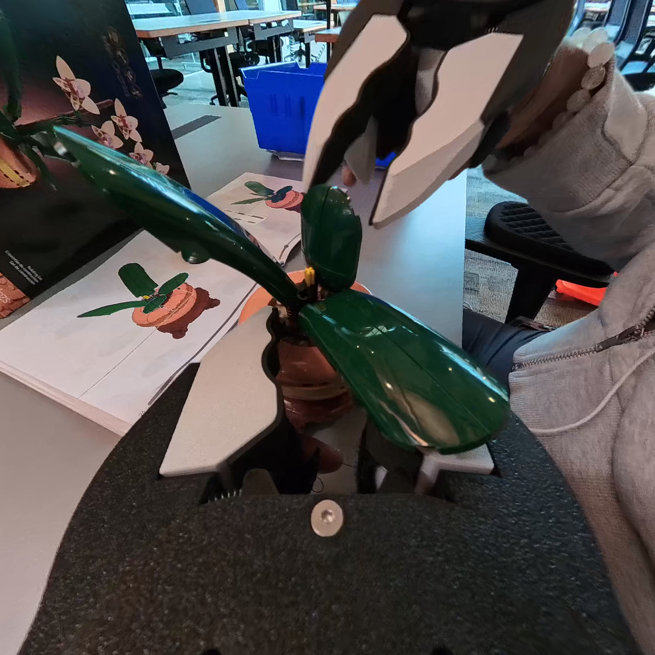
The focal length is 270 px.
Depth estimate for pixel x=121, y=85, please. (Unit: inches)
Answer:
approx. 11 in
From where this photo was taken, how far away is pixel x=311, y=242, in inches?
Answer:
approx. 4 in
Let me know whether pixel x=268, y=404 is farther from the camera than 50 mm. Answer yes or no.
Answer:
yes
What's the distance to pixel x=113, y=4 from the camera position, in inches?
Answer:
approx. 10 in
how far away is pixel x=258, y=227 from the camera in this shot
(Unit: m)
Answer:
approx. 0.34 m
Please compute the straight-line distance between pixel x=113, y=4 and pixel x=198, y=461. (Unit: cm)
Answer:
approx. 41 cm
